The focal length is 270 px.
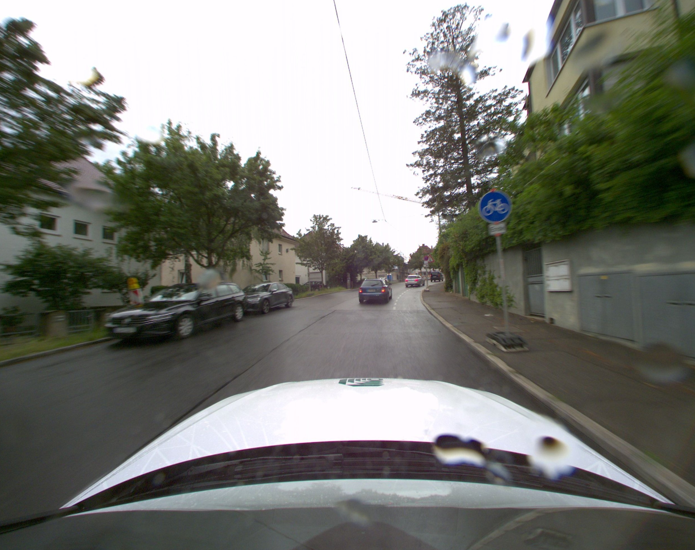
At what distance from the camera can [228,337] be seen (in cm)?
721

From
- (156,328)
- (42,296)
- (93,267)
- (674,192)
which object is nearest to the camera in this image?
(674,192)

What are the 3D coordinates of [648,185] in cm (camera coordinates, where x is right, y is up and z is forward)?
(456, 133, 395)

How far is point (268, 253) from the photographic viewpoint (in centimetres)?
2599

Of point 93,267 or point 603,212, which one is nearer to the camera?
point 603,212

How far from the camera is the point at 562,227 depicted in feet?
19.4

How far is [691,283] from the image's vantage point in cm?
359

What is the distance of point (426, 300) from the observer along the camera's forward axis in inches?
595

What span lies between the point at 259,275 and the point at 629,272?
26.8 m

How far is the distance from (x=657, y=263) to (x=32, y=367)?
11186 millimetres

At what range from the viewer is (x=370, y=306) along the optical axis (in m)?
13.5

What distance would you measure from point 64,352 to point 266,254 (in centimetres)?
1981

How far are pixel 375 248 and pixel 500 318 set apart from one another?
32.8m

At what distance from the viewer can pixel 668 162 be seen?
330 centimetres

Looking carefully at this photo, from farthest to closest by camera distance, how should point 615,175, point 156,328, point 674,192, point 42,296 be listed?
point 42,296, point 156,328, point 615,175, point 674,192

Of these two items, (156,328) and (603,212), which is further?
(156,328)

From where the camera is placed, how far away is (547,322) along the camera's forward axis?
6.91 m

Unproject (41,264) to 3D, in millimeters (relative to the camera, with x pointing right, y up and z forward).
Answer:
(-12779, 423, 11884)

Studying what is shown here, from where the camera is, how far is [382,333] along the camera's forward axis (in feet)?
23.8

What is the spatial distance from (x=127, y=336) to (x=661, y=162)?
10245 millimetres

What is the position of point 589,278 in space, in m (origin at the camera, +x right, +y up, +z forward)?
(5.05, -0.07, 5.47)

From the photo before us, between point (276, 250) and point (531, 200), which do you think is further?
point (276, 250)

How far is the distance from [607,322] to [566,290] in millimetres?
1334
